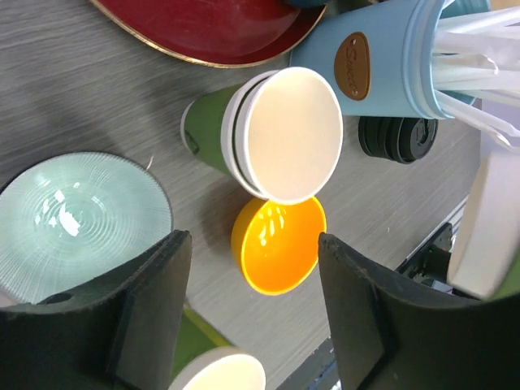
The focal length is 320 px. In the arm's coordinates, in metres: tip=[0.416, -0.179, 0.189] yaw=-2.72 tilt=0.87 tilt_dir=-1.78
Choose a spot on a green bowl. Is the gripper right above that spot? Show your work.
Green bowl: pixel (82, 213)
Where the gripper would land: (168, 195)
Offset right in the picture: about -0.053 m
Offset up in the picture: about -0.016 m
Picture right, in the arm's axes = (cos(yaw), sin(yaw)) = (cos(-2.72), sin(-2.72)) = (-0.912, -0.409)
Picture up, in the arm's axes = (-sin(yaw), cos(yaw)) = (0.409, -0.912)
Move = offset right * picture right + offset up * picture up = -0.053 * (-0.912, -0.409) + (-0.016) * (0.409, -0.912) = (0.042, 0.036) m
New position = tip + move = (0.416, -0.179) + (0.042, 0.036) = (0.458, -0.143) m
Distance to move = sqrt(0.042^2 + 0.036^2) = 0.055 m
Lined up (within 0.02 m)? 0.055 >= 0.02, so no
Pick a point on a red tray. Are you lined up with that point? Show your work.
Red tray: pixel (210, 32)
Where the gripper would land: (168, 195)
Offset right in the picture: about 0.062 m
Offset up in the picture: about 0.132 m
Picture right, in the arm's axes = (cos(yaw), sin(yaw)) = (cos(-2.72), sin(-2.72)) = (-0.912, -0.409)
Picture up, in the arm's axes = (-sin(yaw), cos(yaw)) = (0.409, -0.912)
Move = offset right * picture right + offset up * picture up = 0.062 * (-0.912, -0.409) + 0.132 * (0.409, -0.912) = (-0.003, -0.146) m
New position = tip + move = (0.416, -0.179) + (-0.003, -0.146) = (0.413, -0.325) m
Distance to move = sqrt((-0.003)^2 + (-0.146)^2) = 0.146 m
Lined up (within 0.02 m)? 0.146 >= 0.02, so no
